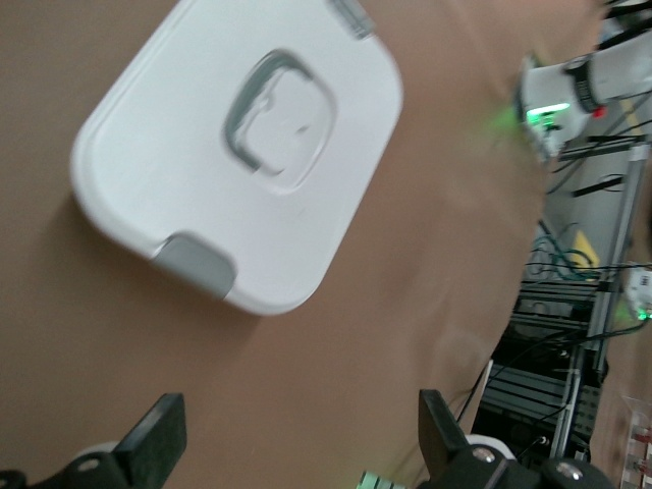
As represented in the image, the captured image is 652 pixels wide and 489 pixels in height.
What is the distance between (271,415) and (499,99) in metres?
0.84

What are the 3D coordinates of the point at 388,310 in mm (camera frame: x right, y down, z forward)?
(101, 104, 673)

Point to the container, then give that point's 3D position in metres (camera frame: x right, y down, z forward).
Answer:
(245, 142), at (-0.076, -0.096, 0.355)

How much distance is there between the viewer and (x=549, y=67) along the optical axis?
1043 mm

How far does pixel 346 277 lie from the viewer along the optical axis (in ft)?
2.02

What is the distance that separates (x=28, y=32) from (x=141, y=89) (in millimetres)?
194

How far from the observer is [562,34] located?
1.15 meters

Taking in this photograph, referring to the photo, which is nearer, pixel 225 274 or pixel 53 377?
pixel 225 274

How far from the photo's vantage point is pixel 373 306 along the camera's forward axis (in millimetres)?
651

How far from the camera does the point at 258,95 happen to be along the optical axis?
365 mm

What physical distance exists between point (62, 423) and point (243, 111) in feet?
1.17

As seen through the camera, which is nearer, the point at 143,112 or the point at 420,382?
the point at 143,112

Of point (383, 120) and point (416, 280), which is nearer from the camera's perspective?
point (383, 120)

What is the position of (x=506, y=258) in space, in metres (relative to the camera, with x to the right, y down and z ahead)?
(0.413, 0.021, 0.915)

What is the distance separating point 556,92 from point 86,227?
3.644ft

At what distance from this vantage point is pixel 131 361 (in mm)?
432

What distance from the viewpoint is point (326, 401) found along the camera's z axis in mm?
589

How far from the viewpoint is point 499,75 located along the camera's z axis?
0.93 m
